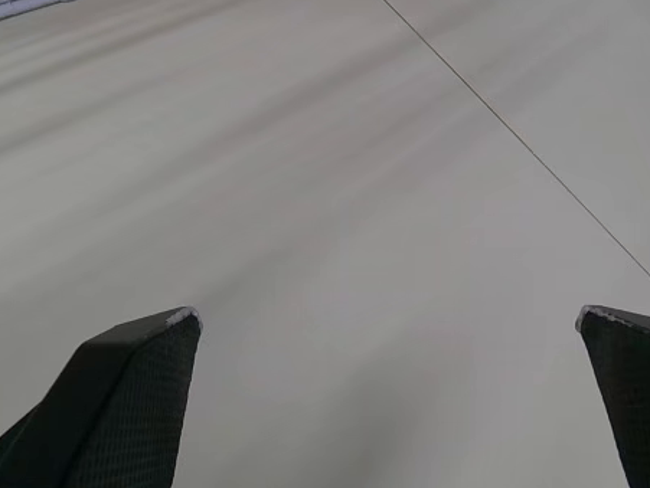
Next: the surface at [51, 244] or the surface at [314, 113], which is closer to the camera?
the surface at [51, 244]
Which of the surface at [232, 134] or the surface at [105, 471] is the shorter distance from the camera?
the surface at [105, 471]
Is the surface at [644, 294] less than 35 centimetres away from where the picture was taken? Write 1 for yes and 0 for no.
1
Next, the distance between the surface at [51, 244] and the surface at [314, 113]. Roughly is fine. Write numbers in words.
twelve centimetres
